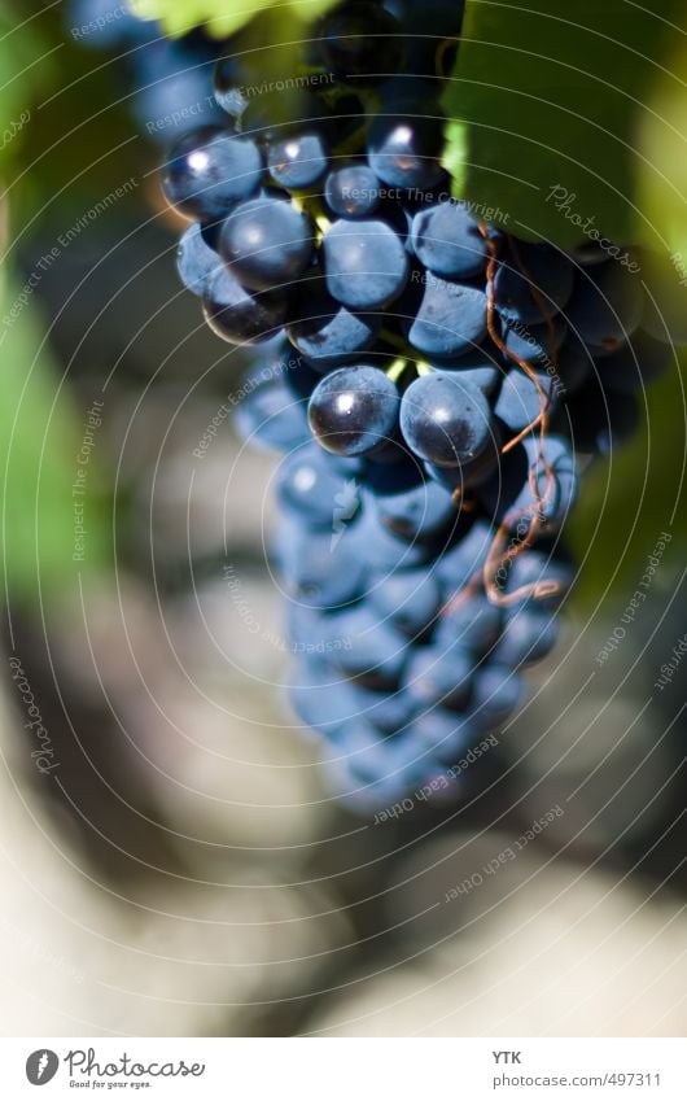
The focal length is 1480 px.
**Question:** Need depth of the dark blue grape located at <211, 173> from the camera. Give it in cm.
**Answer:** 21.4 centimeters

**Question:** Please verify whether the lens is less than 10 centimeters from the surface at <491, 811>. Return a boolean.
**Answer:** False

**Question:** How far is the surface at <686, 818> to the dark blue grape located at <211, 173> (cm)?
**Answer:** 16.4 centimeters

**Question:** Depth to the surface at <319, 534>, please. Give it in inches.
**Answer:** 9.3 inches

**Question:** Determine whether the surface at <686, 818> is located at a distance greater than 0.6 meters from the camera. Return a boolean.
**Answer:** False

